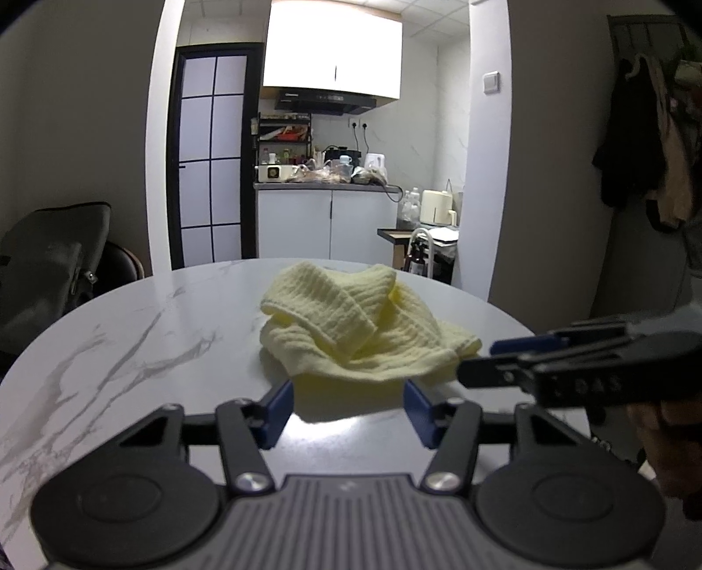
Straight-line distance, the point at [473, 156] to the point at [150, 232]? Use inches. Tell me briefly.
roughly 47.1in
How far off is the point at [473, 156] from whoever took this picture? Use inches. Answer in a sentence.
Its depth is about 45.0in.
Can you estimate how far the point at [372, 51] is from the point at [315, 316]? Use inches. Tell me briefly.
~94.4in
